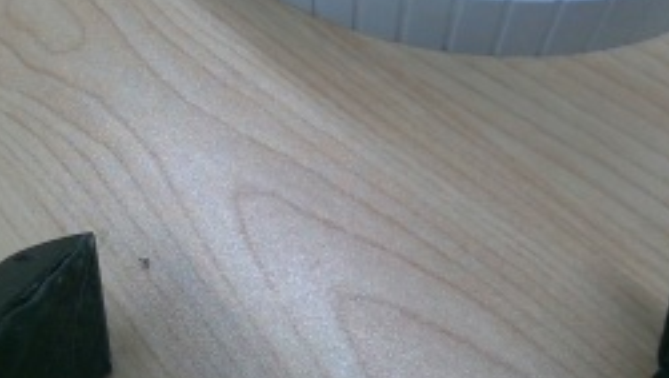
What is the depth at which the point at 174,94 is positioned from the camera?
0.401ft

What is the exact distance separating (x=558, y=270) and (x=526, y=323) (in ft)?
0.040

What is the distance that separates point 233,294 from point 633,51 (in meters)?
0.100

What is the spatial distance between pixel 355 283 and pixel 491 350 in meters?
0.025

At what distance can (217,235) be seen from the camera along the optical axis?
10.6 centimetres

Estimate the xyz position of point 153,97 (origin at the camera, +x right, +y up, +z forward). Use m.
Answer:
(-0.038, 0.019, 0.122)

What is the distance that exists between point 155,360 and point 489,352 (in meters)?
0.055

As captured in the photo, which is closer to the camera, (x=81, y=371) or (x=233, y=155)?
(x=81, y=371)

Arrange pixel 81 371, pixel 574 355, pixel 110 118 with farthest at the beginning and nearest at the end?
pixel 110 118, pixel 574 355, pixel 81 371

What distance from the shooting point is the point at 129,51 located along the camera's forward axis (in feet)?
0.421

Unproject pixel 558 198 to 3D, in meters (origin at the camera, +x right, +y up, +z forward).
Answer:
(0.042, -0.002, 0.110)

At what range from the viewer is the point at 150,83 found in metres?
0.124

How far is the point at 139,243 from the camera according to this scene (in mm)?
105

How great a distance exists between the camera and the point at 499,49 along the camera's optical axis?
125mm

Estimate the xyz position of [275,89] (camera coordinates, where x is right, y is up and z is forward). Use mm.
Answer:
(-12, 21, 123)

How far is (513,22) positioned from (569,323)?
61mm

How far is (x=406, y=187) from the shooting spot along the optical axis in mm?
111

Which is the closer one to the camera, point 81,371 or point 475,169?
point 81,371

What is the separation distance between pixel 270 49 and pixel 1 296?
0.082m

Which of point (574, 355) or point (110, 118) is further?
point (110, 118)

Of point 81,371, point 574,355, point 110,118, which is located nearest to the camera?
point 81,371

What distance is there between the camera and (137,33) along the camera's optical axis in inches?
5.16

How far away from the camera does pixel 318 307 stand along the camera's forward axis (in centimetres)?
9.9
